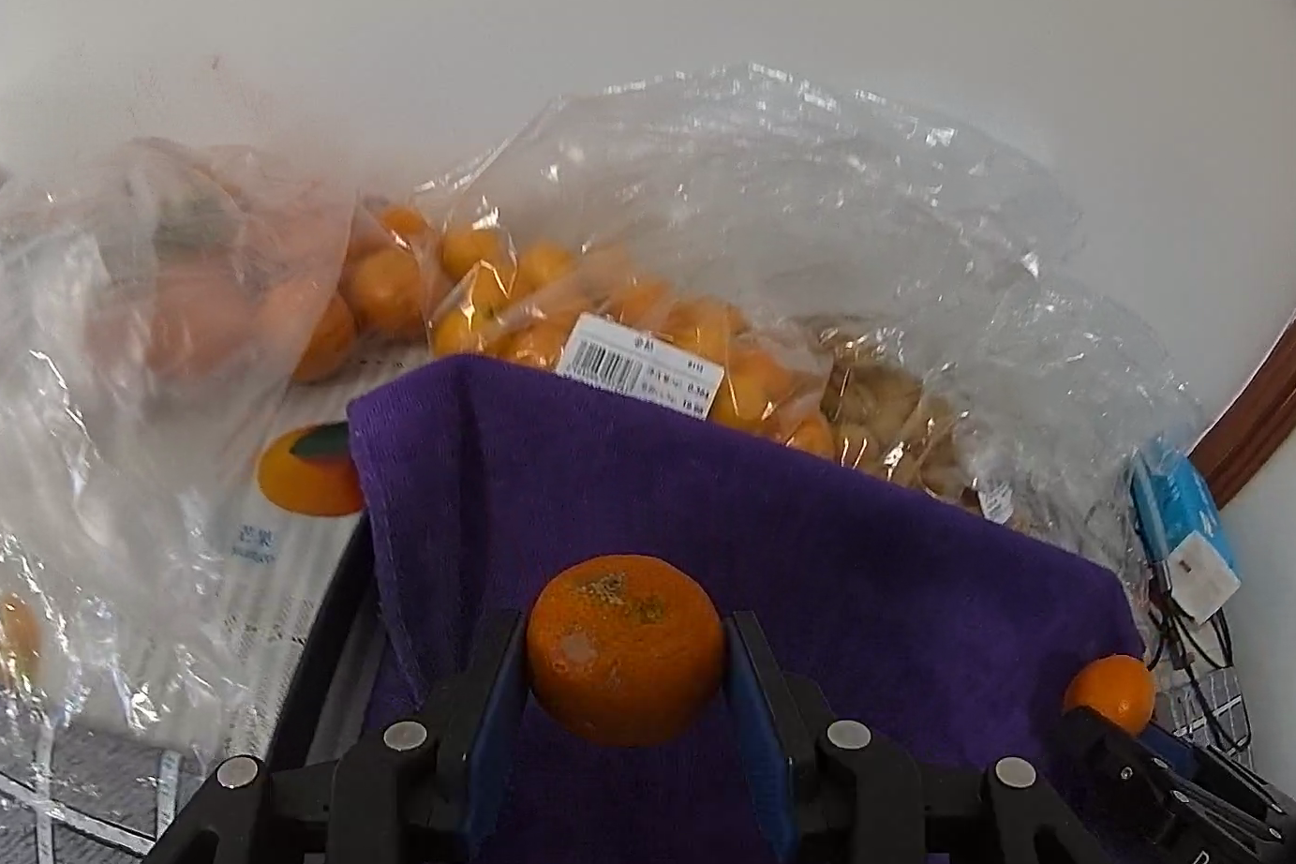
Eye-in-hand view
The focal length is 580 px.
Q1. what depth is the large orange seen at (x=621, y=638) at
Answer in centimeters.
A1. ~10.1 cm

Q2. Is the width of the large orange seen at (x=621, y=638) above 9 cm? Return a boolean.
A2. False

